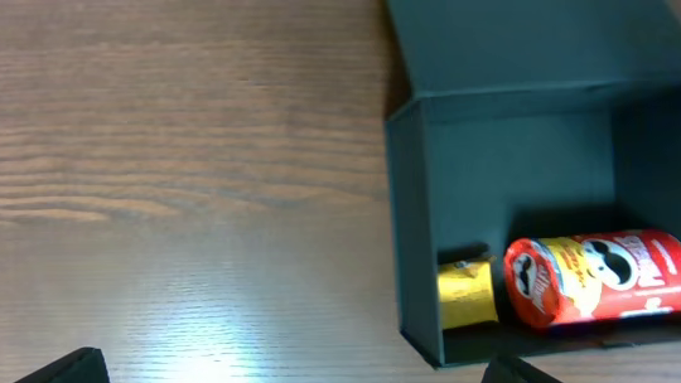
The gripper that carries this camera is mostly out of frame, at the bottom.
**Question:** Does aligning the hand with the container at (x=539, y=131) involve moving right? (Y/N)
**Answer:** Y

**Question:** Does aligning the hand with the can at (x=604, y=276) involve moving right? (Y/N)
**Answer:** Y

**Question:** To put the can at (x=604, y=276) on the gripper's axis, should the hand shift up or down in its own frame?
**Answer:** Down

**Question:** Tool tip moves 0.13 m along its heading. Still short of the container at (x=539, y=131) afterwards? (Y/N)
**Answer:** Y

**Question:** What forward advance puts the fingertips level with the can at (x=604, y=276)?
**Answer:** Around 6.7 in

